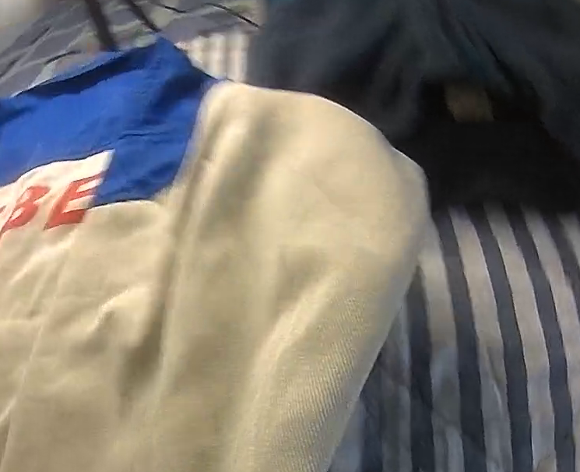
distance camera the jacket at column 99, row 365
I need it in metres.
About 0.209 metres.
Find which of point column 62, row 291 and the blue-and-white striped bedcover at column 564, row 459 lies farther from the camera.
Point column 62, row 291.
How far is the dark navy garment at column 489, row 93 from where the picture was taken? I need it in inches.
About 10.0 inches.
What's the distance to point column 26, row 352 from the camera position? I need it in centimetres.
About 22.9 centimetres.
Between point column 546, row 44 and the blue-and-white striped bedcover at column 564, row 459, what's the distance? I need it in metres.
About 0.249 metres.
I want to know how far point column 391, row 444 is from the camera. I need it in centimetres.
About 17.2 centimetres.
